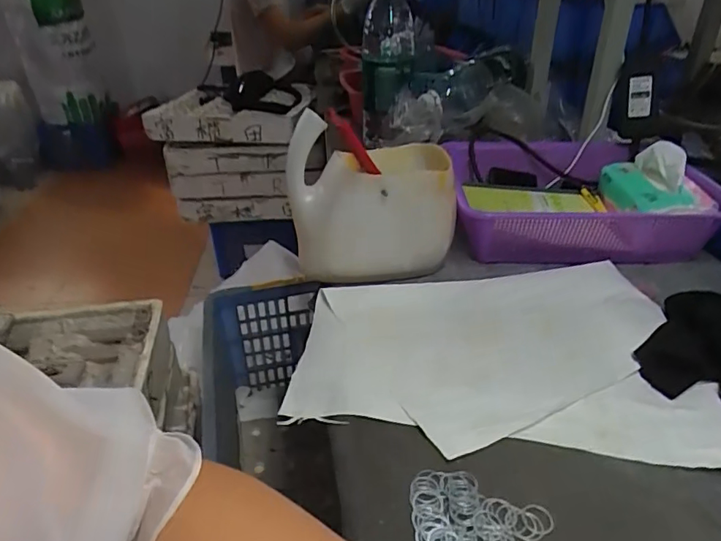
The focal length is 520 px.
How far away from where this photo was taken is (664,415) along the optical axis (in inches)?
18.32

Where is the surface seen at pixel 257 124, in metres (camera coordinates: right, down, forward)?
(-0.322, -0.457, 1.617)

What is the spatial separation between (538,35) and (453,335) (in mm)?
678

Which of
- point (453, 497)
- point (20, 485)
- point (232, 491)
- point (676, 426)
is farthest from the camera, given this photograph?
point (676, 426)

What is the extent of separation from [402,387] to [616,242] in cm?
34.8

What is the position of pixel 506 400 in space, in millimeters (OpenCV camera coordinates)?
(133, 119, 472)

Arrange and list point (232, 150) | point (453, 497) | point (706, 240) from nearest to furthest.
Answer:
point (453, 497) < point (706, 240) < point (232, 150)

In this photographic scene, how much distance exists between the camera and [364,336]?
0.562 m

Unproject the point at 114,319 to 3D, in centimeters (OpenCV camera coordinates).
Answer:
(-39.4, 7.9, 82.7)

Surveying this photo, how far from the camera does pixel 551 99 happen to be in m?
0.918

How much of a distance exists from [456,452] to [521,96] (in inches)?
29.52

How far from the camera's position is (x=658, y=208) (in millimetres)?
628

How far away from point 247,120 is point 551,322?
4.171ft

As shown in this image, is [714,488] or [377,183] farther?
[377,183]

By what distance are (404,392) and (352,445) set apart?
2.61 inches

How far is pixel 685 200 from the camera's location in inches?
24.70

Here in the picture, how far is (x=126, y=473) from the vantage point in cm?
24.7

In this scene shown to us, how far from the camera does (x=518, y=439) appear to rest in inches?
17.32

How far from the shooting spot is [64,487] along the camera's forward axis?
23.0 cm

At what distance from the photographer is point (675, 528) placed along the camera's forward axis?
0.375 meters

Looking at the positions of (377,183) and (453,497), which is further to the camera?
(377,183)

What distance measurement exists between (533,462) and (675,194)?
40.9 cm
